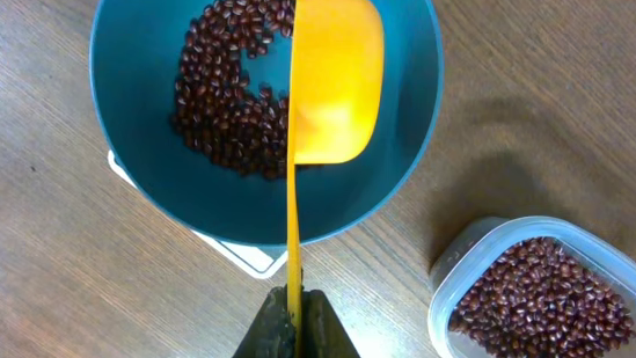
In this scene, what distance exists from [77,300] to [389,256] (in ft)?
0.876

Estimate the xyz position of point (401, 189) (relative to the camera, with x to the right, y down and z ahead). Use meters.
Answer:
(0.064, 0.008, 0.295)

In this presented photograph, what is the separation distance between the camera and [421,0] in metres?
0.180

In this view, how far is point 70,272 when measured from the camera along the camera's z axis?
307 mm

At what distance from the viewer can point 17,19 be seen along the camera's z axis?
0.263 m

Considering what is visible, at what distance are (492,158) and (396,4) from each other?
0.492 feet

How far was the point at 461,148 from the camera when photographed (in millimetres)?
288

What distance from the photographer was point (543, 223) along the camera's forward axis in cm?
22.6

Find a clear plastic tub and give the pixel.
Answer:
(549,299)

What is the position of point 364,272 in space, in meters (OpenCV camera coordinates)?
(0.037, 0.076, 0.310)

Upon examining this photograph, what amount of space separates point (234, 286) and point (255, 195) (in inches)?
4.49

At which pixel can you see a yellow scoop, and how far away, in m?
(335, 72), 0.117 m

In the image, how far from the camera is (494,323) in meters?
0.285

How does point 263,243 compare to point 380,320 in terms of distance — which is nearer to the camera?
point 263,243

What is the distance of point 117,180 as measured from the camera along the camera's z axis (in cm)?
29.0

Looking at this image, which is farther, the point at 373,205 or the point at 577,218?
the point at 577,218

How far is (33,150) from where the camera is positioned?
284 millimetres

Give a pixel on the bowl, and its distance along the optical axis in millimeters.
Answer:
[133,31], 191 millimeters

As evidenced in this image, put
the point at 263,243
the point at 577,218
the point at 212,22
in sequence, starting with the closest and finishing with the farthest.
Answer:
the point at 263,243 < the point at 212,22 < the point at 577,218

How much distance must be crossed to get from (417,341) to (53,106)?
1.145ft
